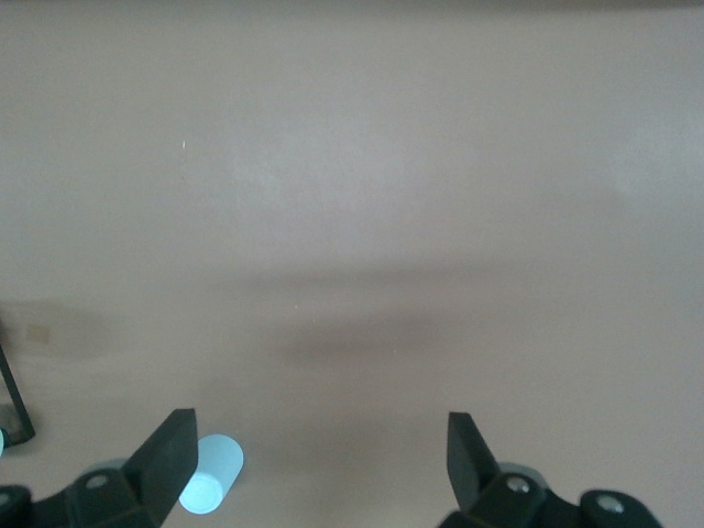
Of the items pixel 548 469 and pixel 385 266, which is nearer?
pixel 385 266

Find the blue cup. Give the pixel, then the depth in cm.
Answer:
(210, 476), 53.4 cm

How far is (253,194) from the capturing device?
1.869 ft

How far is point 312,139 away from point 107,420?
488 mm

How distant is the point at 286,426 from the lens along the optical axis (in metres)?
0.61

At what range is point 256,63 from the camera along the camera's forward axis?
0.55 meters

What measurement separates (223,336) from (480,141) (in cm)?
44.3

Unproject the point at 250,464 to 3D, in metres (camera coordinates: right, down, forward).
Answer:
(-0.152, 0.290, 0.617)

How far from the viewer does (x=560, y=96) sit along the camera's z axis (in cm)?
57.6

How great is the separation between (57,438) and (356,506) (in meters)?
0.44

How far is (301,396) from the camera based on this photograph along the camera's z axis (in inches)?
23.96

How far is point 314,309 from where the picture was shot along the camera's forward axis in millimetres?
594

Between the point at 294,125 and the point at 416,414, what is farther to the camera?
the point at 416,414

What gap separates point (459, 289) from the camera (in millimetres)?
602

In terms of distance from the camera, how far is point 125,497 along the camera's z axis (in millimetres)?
104

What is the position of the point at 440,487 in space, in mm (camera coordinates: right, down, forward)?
(130, 336, 639)

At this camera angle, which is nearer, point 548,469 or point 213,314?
point 213,314

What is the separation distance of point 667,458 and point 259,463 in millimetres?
626
